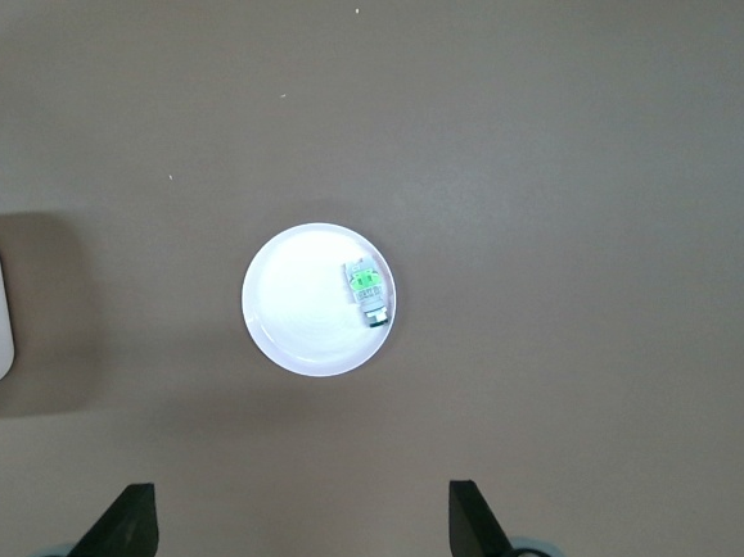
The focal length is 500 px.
wrist camera vertical offset from the tool axis to the pink plate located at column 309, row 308
Reply in plain English. Answer: In the end effector frame, the vertical misalignment between the approach axis and the pink plate is 0.4 inches up.
Determine the axial distance between the fingertips and the pink plate. Reply in plain English. Answer: The forward distance from the fingertips along the gripper's axis to the pink plate is 17.7 inches.
